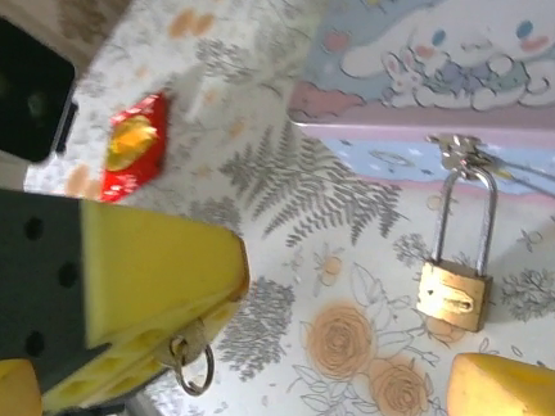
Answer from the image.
Is the pale blue tin box at (x=491, y=25) to the left of the robot's fingers? (Y/N)
Answer:
N
Is the straight-line distance between the gripper's fingertips and the padlock at (x=452, y=295) at most 30cm? (Y/N)
Answer:
Y
To put the pale blue tin box at (x=491, y=25) at the padlock at (x=452, y=295), which way in the frame must it move? Answer with up or down.
Answer:
down
Is advancing the gripper 30cm too little to take its fingertips up to the pale blue tin box at (x=491, y=25)? (Y/N)
Answer:
N
